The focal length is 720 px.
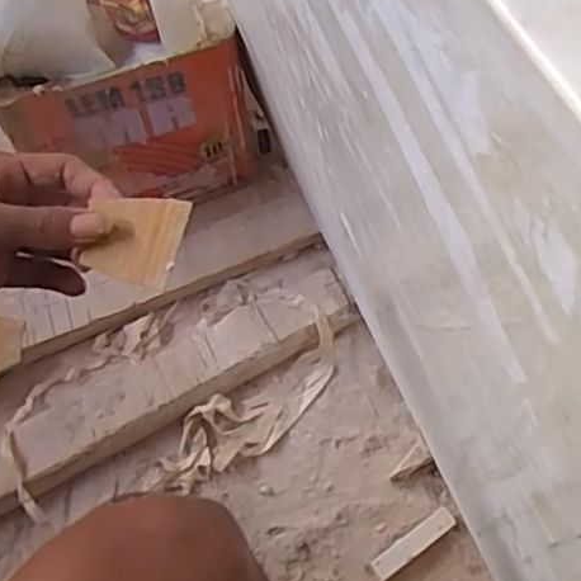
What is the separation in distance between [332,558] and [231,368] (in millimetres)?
202

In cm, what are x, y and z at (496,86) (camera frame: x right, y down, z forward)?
(3.8, -3.7, 12.4)

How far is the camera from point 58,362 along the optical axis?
2.678ft

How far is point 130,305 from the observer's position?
81.1 centimetres

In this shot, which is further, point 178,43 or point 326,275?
point 326,275

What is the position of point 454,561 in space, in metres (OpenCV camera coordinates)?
(0.159, 0.253, 0.721)

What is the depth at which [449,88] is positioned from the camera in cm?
14.8

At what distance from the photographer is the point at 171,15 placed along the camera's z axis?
619 millimetres

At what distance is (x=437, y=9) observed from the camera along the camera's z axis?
13.3 centimetres

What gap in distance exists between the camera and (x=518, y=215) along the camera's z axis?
0.478 ft

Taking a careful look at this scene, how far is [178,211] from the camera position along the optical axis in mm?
364

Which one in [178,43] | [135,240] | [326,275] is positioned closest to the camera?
[135,240]

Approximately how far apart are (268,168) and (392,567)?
1.584ft

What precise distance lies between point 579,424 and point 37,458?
2.118 ft

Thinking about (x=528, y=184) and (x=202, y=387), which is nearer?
(x=528, y=184)

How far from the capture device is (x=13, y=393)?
0.810 metres

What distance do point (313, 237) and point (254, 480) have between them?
27.1cm

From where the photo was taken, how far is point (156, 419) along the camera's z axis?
29.44 inches

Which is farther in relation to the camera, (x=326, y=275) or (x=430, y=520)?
(x=326, y=275)

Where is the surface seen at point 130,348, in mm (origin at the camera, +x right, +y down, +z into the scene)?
(-171, 58, 817)

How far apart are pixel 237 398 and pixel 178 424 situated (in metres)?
0.064

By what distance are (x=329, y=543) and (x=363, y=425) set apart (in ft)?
0.374

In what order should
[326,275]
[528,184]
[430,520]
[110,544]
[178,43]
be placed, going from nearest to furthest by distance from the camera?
[528,184], [110,544], [178,43], [430,520], [326,275]
